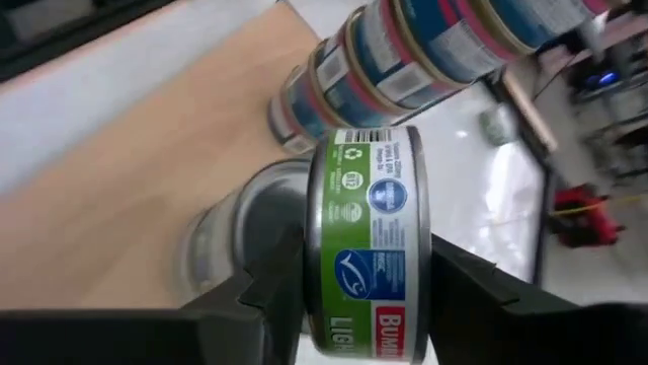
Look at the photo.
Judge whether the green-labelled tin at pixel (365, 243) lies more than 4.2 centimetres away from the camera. yep
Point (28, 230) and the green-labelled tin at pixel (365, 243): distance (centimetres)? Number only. 25.8
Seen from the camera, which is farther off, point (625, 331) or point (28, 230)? point (28, 230)
